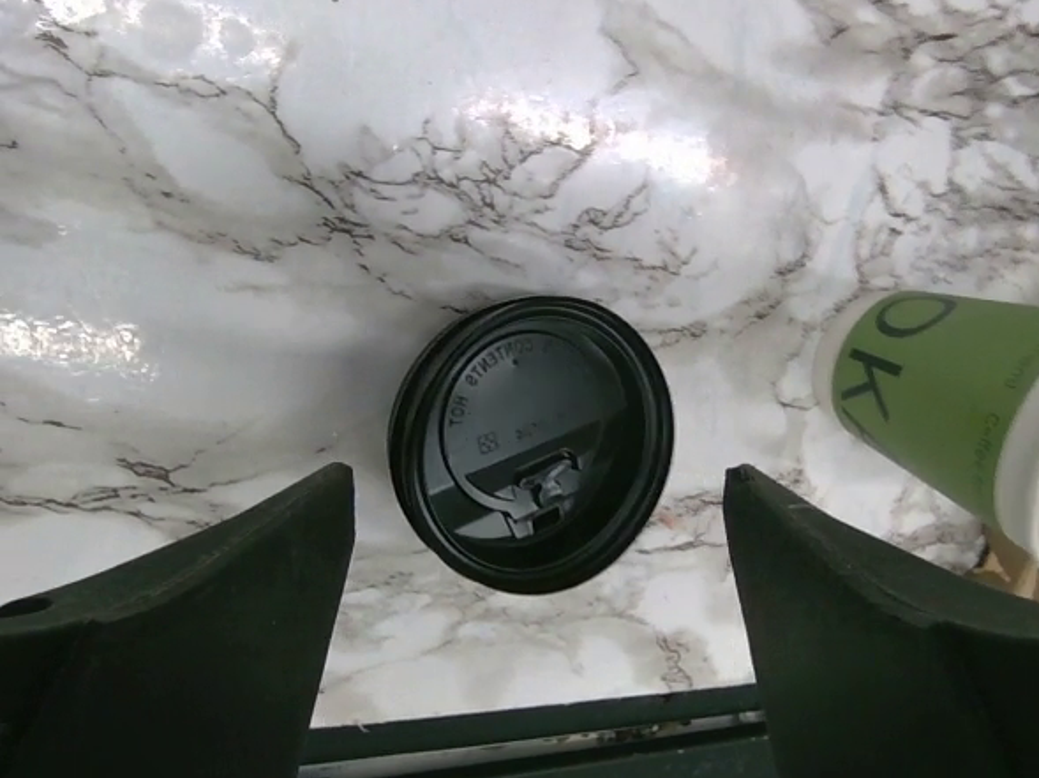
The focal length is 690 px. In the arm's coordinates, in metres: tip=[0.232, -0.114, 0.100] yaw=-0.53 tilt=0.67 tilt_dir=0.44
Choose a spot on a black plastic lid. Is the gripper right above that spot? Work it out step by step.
Black plastic lid: at (531, 433)
Spot straight below the gripper: (458, 392)
Error right in the picture ≈ 0.026 m
Error up in the picture ≈ -0.020 m
Picture right, in the arm's axes = (cos(yaw), sin(yaw)) = (cos(-0.53), sin(-0.53)) = (0.863, -0.506)
Picture up, in the arm's axes = (-sin(yaw), cos(yaw)) = (0.506, 0.863)
Move = error right × picture right + error up × picture up = 0.026 × (0.863, -0.506) + (-0.020) × (0.506, 0.863) = (0.012, -0.030) m
Goal = tip + move = (0.232, -0.114) + (0.012, -0.030) = (0.244, -0.144) m
Distance to move = √(0.012² + (-0.030)²) = 0.032 m
Lined up (within 0.02 m)? 0.032 ≥ 0.02, so no
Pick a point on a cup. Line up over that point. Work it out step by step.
Cup: at (997, 401)
Spot straight below the gripper: (458, 392)
Error right in the picture ≈ 0.153 m
Error up in the picture ≈ -0.006 m
Picture right, in the arm's axes = (cos(yaw), sin(yaw)) = (cos(-0.53), sin(-0.53)) = (0.863, -0.506)
Picture up, in the arm's axes = (-sin(yaw), cos(yaw)) = (0.506, 0.863)
Move = error right × picture right + error up × picture up = 0.153 × (0.863, -0.506) + (-0.006) × (0.506, 0.863) = (0.129, -0.083) m
Goal = tip + move = (0.232, -0.114) + (0.129, -0.083) = (0.361, -0.197) m
Distance to move = √(0.129² + (-0.083)²) = 0.153 m
Lined up before moving (within 0.02 m)? 0.153 ≥ 0.02, so no
